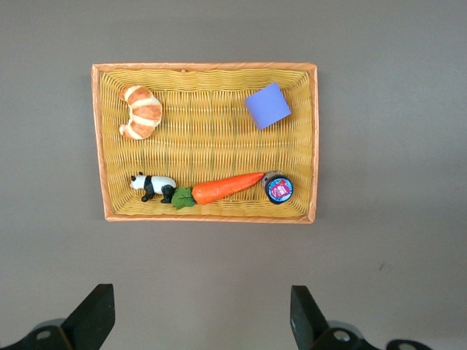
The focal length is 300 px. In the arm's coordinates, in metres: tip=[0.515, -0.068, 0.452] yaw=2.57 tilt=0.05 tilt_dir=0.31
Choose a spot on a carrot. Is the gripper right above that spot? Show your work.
Carrot: at (209, 192)
Where the gripper would land: (222, 194)
Error right in the picture ≈ -0.027 m
Error up in the picture ≈ 0.005 m
Picture right, in the arm's axes = (cos(yaw), sin(yaw)) = (cos(2.57), sin(2.57)) = (-0.841, 0.541)
Picture up, in the arm's axes = (-sin(yaw), cos(yaw)) = (-0.541, -0.841)
Move = error right × picture right + error up × picture up = -0.027 × (-0.841, 0.541) + 0.005 × (-0.541, -0.841) = (0.020, -0.019) m
New position = tip + move = (0.515, -0.068) + (0.020, -0.019) = (0.535, -0.087) m
Distance to move = √(0.020² + (-0.019)²) = 0.028 m
Lined up (within 0.02 m)? 0.028 ≥ 0.02, so no
